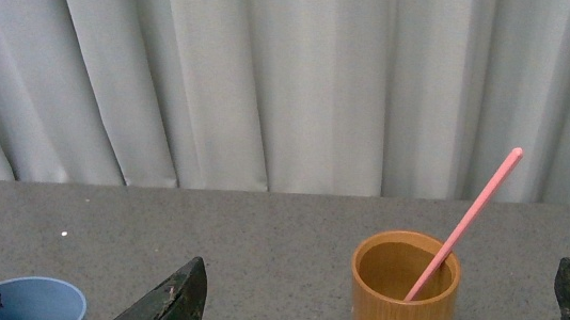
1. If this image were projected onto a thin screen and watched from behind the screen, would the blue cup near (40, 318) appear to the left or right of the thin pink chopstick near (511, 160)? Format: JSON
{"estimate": "right"}
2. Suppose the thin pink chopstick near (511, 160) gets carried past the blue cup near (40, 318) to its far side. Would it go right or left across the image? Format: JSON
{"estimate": "left"}
